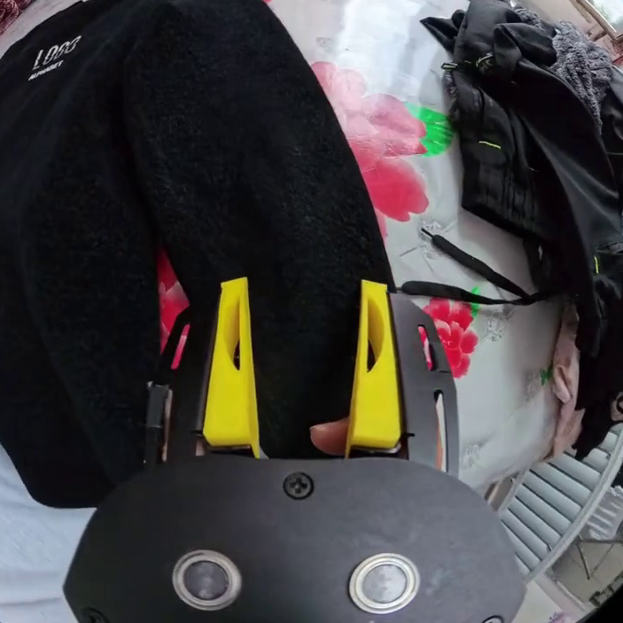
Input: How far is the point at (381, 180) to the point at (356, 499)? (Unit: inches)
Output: 7.3
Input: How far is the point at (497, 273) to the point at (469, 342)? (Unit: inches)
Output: 2.4
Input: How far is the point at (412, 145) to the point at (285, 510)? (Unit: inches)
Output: 9.0
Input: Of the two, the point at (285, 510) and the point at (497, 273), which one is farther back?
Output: point at (497, 273)
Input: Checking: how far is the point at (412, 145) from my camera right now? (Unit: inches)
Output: 6.4
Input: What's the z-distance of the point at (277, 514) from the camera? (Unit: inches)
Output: 1.6
